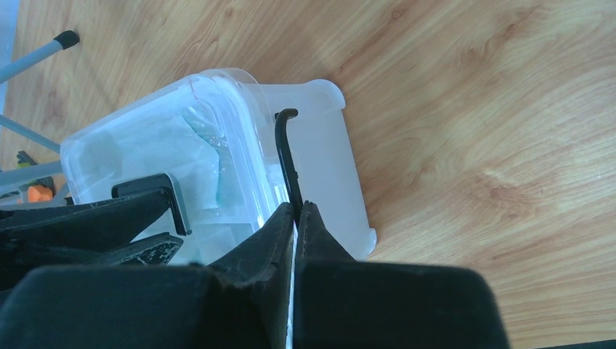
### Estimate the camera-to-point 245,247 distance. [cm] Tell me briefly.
Around 9.1 cm.

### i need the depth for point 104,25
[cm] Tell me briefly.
Looks like 40.0 cm.

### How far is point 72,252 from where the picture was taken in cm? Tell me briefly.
It's about 18.1 cm away.

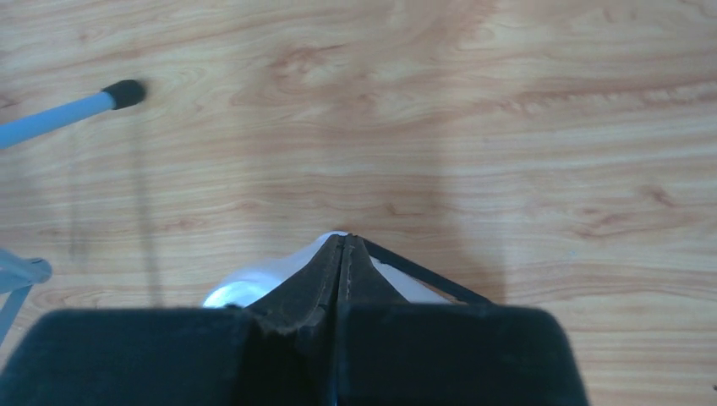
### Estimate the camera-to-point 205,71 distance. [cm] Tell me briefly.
Around 27.6 cm.

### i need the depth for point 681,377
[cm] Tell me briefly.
Looks like 22.5 cm.

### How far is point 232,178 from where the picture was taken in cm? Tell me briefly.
It's about 28.4 cm away.

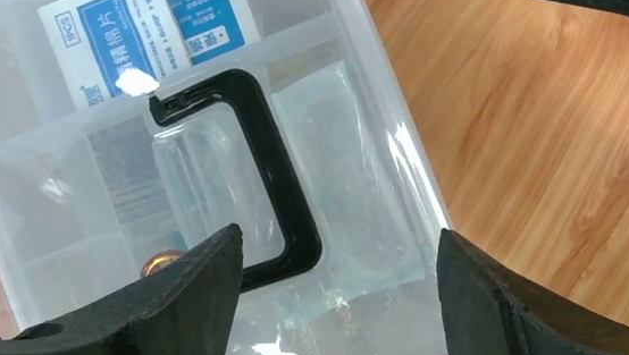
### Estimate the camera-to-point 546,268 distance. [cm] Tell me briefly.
Around 29.5 cm.

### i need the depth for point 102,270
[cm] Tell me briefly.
Looks like 19.9 cm.

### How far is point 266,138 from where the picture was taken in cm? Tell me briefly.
It's about 17.8 cm away.

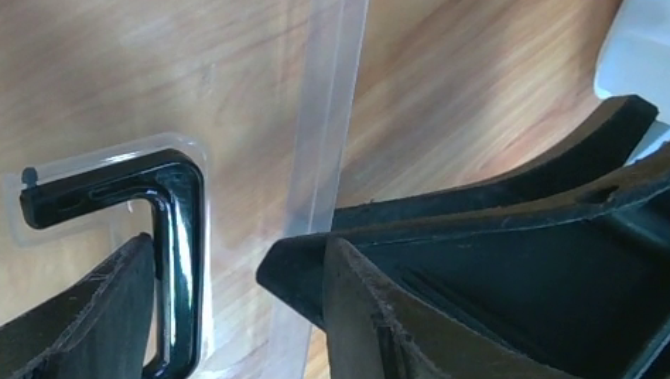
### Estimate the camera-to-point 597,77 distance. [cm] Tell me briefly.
Around 30.3 cm.

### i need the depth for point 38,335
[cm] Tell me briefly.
Looks like 8.0 cm.

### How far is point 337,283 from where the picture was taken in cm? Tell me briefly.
It's about 12.8 cm away.

